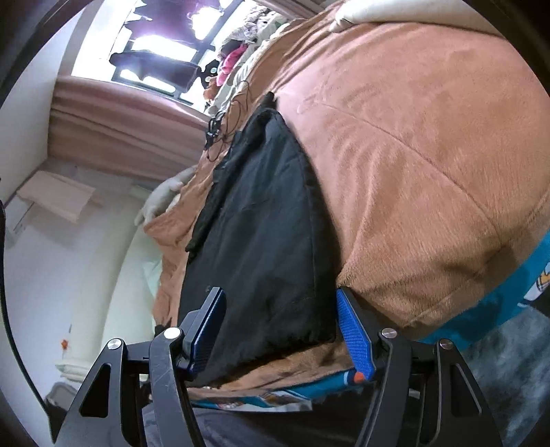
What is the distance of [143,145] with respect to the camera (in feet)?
4.81

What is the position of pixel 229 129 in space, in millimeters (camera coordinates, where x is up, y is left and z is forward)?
(451, 199, 800)

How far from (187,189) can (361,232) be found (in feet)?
3.65

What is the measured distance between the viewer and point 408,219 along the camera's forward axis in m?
0.10

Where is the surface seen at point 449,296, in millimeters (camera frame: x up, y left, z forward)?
(-29, -81, 72)

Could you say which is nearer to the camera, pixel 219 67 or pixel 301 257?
pixel 301 257

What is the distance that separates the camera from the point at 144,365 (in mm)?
58

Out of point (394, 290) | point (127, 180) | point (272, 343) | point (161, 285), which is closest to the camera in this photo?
point (394, 290)

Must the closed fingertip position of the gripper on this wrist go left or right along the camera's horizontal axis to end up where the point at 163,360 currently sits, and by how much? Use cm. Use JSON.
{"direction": "left", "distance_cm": 4.1}

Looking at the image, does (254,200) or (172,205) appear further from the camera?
(172,205)

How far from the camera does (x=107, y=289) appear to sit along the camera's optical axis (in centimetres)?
107.3

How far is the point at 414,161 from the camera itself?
100 mm

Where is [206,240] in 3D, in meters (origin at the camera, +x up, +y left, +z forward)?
(-0.012, 0.174, 0.505)

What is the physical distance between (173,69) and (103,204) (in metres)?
1.47

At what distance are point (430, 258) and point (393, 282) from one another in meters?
0.02

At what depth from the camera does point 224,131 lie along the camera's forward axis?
82.2 cm

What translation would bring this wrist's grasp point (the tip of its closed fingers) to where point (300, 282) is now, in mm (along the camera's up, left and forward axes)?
(6, -14, 5)

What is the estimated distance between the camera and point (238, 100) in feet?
2.41

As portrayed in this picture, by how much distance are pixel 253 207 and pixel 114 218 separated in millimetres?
1861

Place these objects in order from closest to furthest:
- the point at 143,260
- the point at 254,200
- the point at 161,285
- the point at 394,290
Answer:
the point at 394,290
the point at 254,200
the point at 161,285
the point at 143,260

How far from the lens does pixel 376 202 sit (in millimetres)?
117

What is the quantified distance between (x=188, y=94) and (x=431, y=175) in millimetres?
2658

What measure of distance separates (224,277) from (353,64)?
32.3 centimetres

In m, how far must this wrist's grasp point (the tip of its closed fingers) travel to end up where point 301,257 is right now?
0.03

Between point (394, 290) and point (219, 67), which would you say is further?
point (219, 67)

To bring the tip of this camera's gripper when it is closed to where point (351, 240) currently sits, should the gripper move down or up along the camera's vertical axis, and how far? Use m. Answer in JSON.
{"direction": "up", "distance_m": 0.034}

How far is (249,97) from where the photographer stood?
0.70 m
